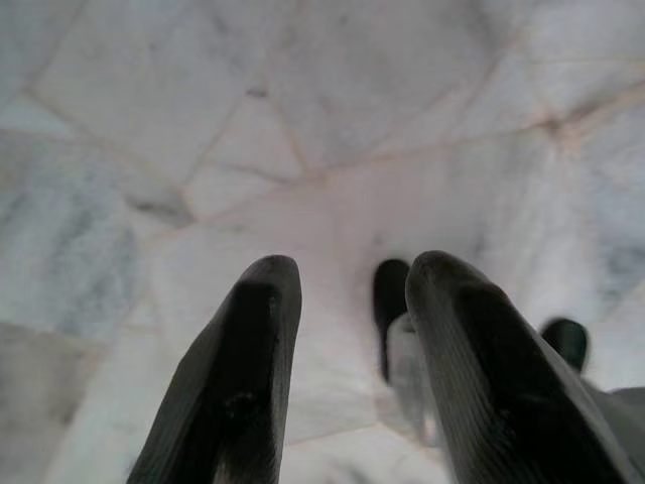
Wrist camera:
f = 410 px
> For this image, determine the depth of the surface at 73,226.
Around 72.7 cm.
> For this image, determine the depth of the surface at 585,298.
Around 63.3 cm.
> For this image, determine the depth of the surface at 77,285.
Around 71.5 cm.
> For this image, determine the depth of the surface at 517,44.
Around 64.5 cm.
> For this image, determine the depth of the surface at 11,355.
Around 76.7 cm.
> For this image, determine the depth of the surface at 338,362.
Around 66.0 cm.
